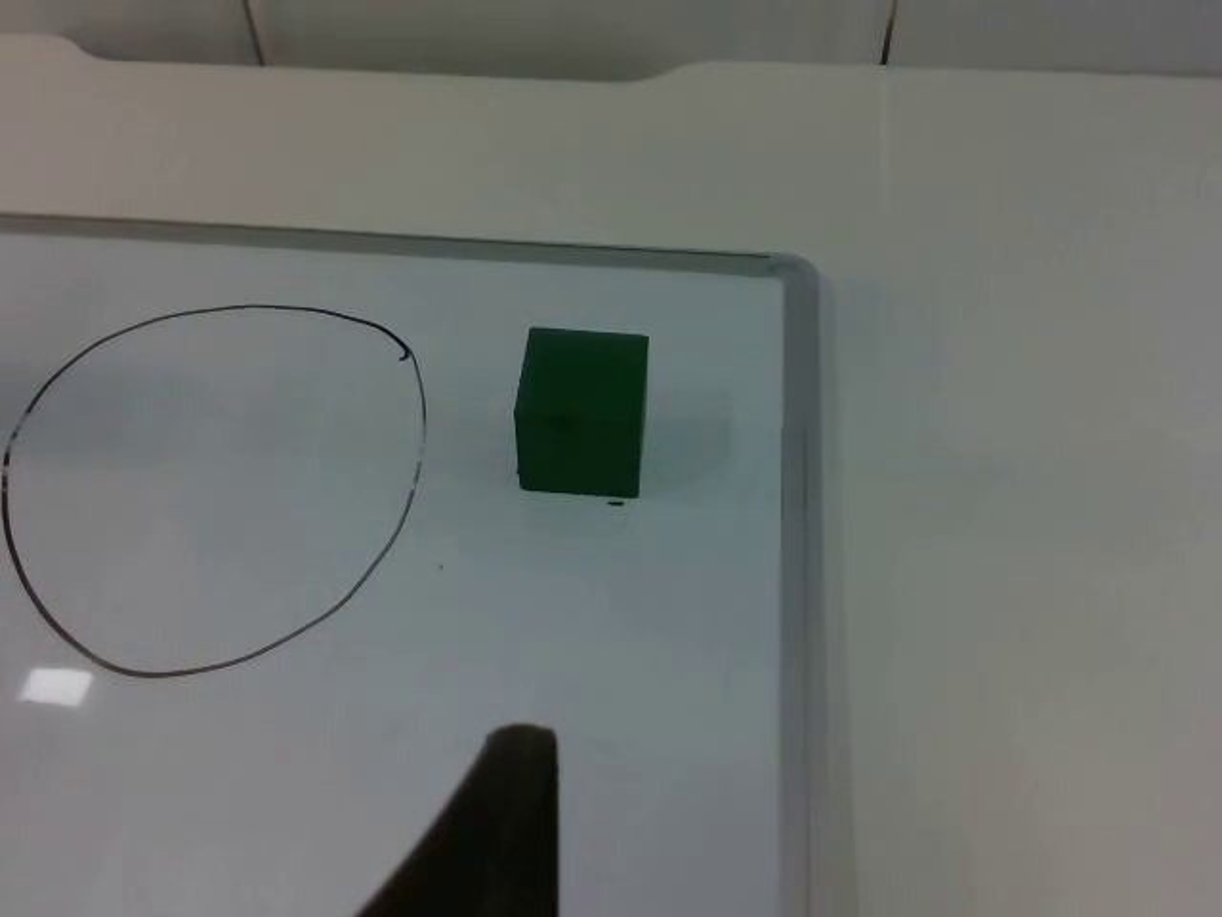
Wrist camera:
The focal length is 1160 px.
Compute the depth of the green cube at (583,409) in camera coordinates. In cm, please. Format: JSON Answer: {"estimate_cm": 45.3}
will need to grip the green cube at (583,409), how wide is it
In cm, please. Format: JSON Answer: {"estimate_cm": 5.1}
